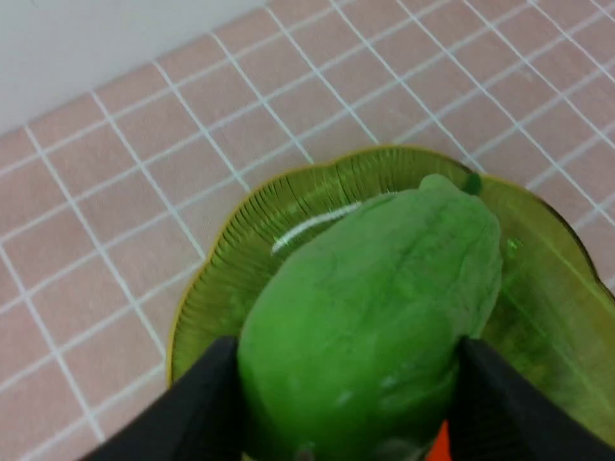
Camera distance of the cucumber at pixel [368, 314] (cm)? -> 9.8 cm.
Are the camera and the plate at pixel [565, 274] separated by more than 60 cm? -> No.
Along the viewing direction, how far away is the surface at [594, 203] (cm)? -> 40.8 cm.
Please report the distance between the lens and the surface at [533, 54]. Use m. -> 0.479 m.
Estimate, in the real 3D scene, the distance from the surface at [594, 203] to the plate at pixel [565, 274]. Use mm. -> 103 mm.
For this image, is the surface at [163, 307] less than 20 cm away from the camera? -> No.
